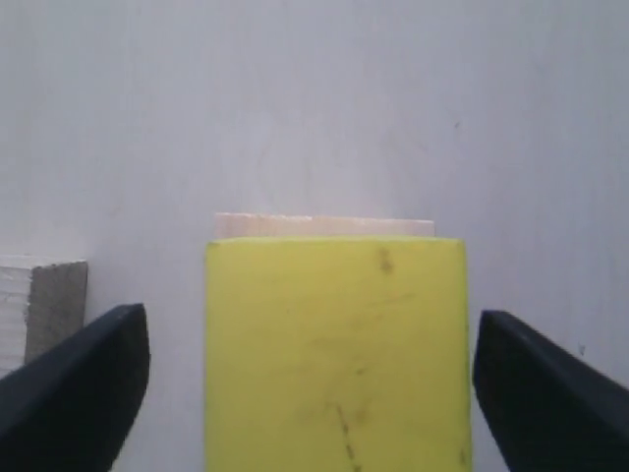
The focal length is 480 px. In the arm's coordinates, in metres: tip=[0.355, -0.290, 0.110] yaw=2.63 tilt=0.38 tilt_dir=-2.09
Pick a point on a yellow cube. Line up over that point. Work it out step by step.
Yellow cube: at (334, 355)
Going straight down, the gripper lands at: (319, 342)
Offset right in the image ≈ 0.003 m
Offset up in the image ≈ 0.001 m
Image right, in the arm's axes = (cos(yaw), sin(yaw)) = (cos(2.63), sin(2.63)) = (-0.872, 0.490)
Image up, in the arm's axes = (-sin(yaw), cos(yaw)) = (-0.490, -0.872)
Move = offset right × image right + offset up × image up = 0.003 × (-0.872, 0.490) + 0.001 × (-0.490, -0.872) = (-0.003, 0.001) m
Goal = tip + move = (0.355, -0.290) + (-0.003, 0.001) = (0.352, -0.289) m
Distance to move = √((-0.003)² + 0.001²) = 0.003 m
Lined up already (within 0.02 m)? 0.003 < 0.02, so yes
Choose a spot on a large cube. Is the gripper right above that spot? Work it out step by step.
Large cube: at (324, 224)
Going straight down, the gripper lands at: (319, 342)
Offset right in the image ≈ 0.003 m
Offset up in the image ≈ 0.029 m
Image right, in the arm's axes = (cos(yaw), sin(yaw)) = (cos(2.63), sin(2.63)) = (-0.872, 0.490)
Image up, in the arm's axes = (-sin(yaw), cos(yaw)) = (-0.490, -0.872)
Move = offset right × image right + offset up × image up = 0.003 × (-0.872, 0.490) + 0.029 × (-0.490, -0.872) = (-0.017, -0.024) m
Goal = tip + move = (0.355, -0.290) + (-0.017, -0.024) = (0.338, -0.314) m
Distance to move = √((-0.017)² + (-0.024)²) = 0.029 m
Lined up (within 0.02 m)? 0.029 ≥ 0.02, so no
